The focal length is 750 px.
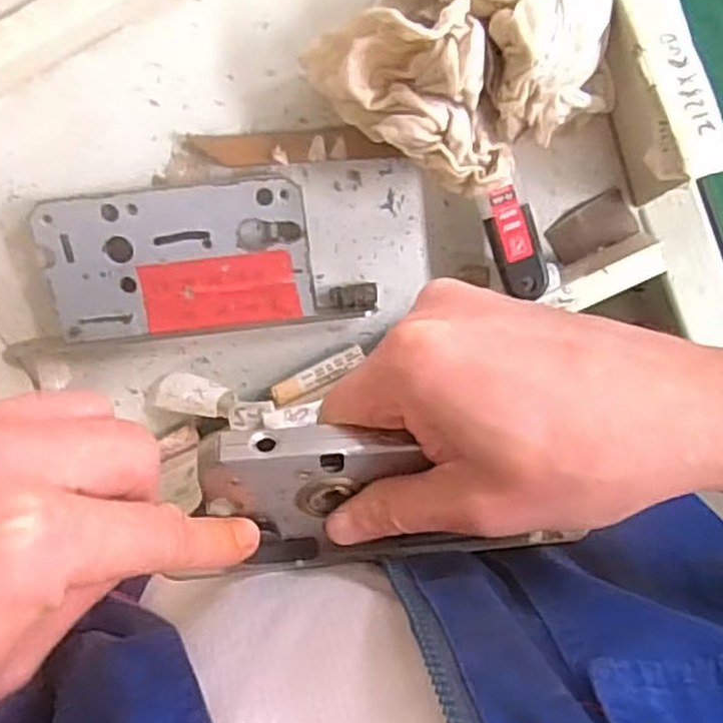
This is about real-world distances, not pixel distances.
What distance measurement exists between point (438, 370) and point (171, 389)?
0.27 meters

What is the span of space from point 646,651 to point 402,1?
0.32 m

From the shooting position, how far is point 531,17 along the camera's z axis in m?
0.34

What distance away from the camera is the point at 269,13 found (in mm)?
398

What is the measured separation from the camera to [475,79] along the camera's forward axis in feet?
1.14

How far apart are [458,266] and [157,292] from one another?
17.0 centimetres

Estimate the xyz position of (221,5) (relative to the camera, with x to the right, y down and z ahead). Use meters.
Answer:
(-0.068, -0.171, 0.397)

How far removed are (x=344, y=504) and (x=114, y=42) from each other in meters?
0.28

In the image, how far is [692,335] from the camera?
25.06 inches

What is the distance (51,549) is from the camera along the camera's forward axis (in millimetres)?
182

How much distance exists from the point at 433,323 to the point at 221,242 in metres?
0.22

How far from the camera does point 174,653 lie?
247mm

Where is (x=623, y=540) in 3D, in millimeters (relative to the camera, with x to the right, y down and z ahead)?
(116, 80, 320)

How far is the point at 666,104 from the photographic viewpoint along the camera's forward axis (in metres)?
0.36

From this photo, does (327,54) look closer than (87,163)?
Yes

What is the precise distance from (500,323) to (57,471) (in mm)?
132

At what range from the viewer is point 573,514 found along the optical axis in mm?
215

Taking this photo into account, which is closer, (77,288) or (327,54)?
(327,54)

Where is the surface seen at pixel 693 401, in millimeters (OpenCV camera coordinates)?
(93, 12, 206)

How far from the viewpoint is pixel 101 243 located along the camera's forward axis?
1.356 feet
